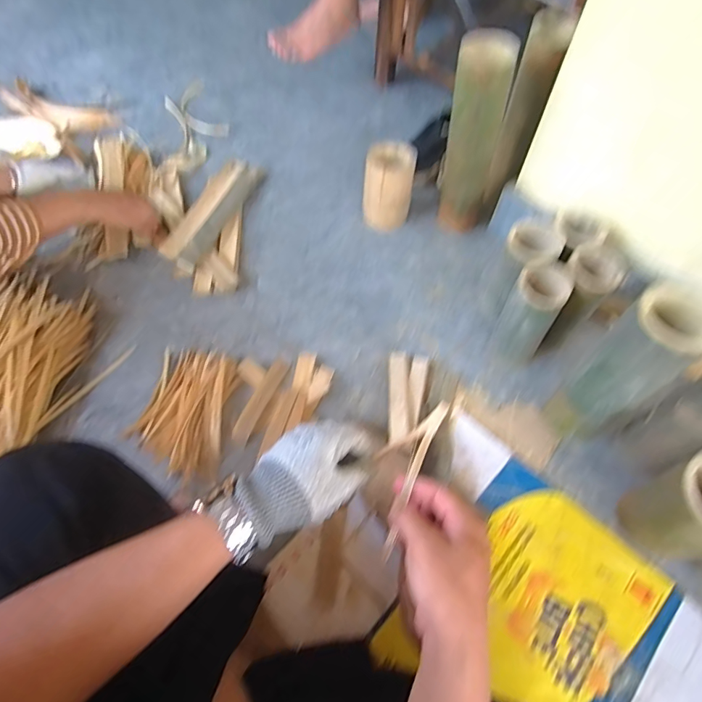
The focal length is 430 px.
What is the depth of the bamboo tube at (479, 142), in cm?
76.1
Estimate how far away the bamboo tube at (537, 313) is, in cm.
66.8
